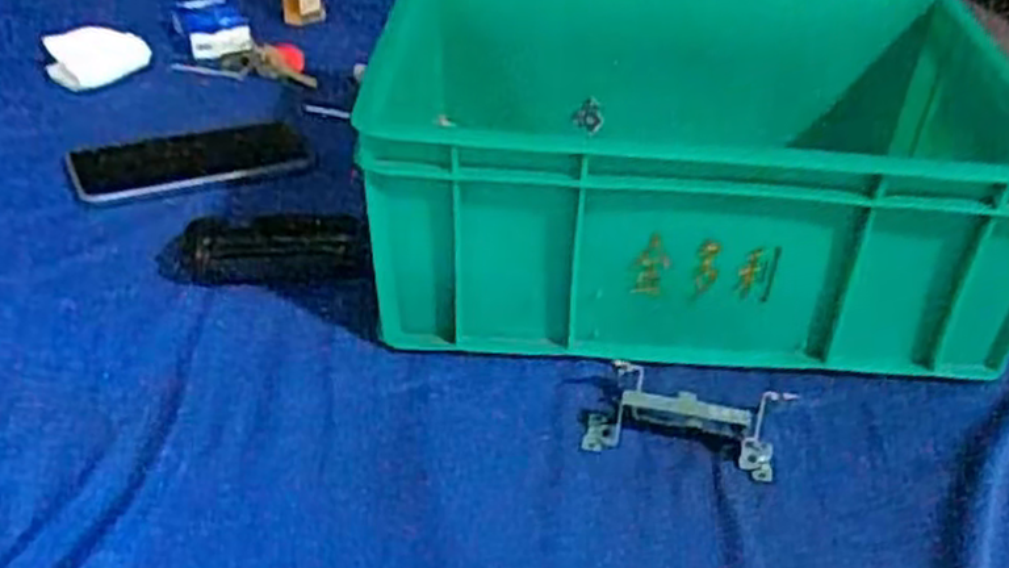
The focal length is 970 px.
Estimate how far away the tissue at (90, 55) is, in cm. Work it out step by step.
Edge pixels: (45, 70), (149, 46)
Actual size: about 8.8 cm
Size in pixels = sqrt((149 - 45)^2 + (70 - 46)^2) = 107 px
Depth = focal length * actual size / size in pixels = 970 * 8.8 / 107 = 79.8 cm
